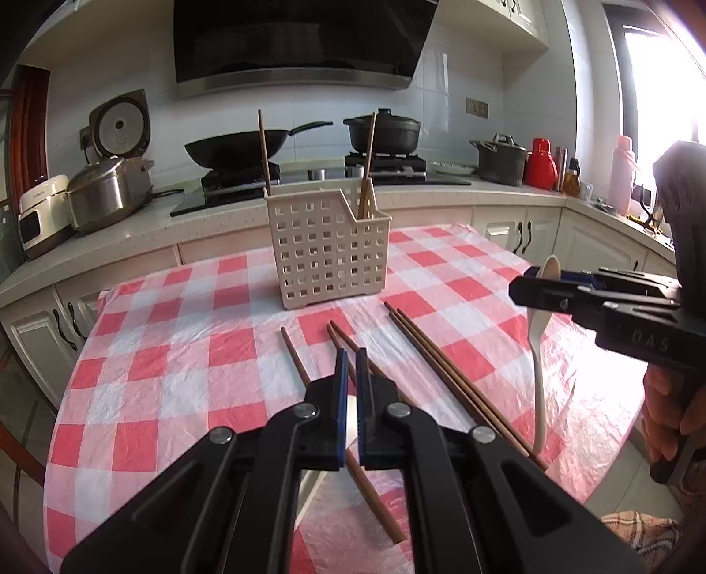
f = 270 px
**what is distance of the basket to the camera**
12.7 inches

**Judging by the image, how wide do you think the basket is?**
5.5 inches

